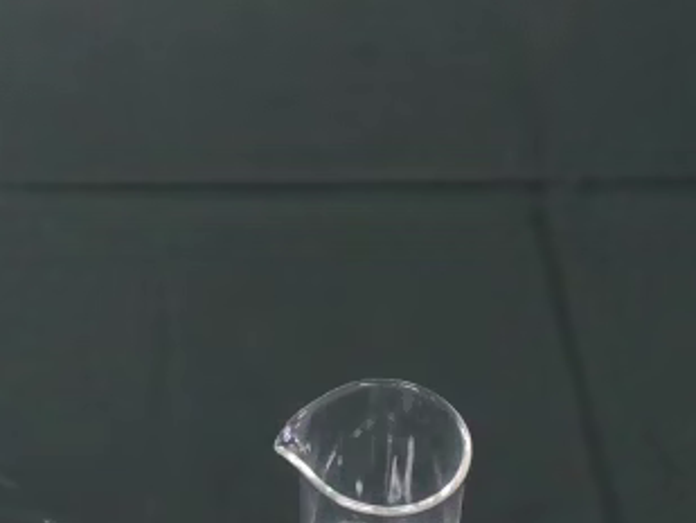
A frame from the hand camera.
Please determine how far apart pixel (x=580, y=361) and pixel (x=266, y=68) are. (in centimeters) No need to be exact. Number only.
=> 31
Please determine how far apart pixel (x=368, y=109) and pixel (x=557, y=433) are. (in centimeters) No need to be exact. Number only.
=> 28
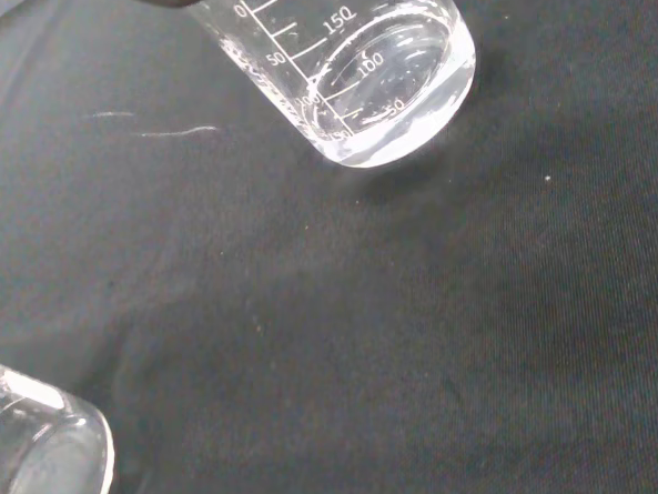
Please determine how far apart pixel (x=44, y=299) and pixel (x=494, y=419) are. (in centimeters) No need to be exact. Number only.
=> 23
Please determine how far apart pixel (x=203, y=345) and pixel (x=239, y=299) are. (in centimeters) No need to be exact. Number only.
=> 2
